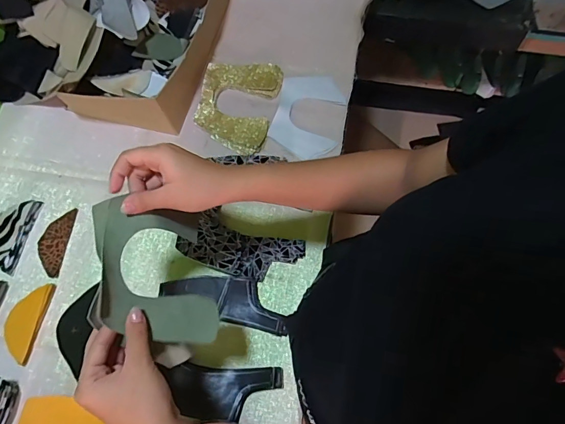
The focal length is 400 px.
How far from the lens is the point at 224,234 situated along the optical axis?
59.8 centimetres

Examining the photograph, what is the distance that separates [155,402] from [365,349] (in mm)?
180

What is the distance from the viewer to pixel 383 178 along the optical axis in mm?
406

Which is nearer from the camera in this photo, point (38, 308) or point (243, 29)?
point (38, 308)

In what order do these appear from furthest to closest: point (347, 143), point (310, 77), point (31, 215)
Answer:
1. point (347, 143)
2. point (310, 77)
3. point (31, 215)

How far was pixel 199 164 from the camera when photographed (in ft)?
1.273

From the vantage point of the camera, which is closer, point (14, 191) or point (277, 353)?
point (277, 353)

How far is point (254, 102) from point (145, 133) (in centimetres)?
19.5

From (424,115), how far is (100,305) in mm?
1483

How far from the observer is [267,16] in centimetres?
77.2

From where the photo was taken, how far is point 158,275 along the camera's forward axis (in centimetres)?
60.7

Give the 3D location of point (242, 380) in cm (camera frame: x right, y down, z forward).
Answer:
(-5.3, 22.6, 53.1)

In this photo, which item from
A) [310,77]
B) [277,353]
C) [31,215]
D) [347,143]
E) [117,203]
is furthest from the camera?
[347,143]

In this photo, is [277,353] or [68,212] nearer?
[277,353]

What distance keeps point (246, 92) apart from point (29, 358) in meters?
0.534

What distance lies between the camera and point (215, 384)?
528 mm

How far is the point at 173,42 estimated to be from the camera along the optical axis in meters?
0.715

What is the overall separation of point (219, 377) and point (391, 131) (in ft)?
4.231

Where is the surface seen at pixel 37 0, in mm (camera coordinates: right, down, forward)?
(-404, -349, 652)

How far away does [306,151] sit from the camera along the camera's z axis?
0.676m

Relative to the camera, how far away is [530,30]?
90.9cm

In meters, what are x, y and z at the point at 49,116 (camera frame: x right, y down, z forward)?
(-0.407, -0.166, 0.690)

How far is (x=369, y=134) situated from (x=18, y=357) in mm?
1241
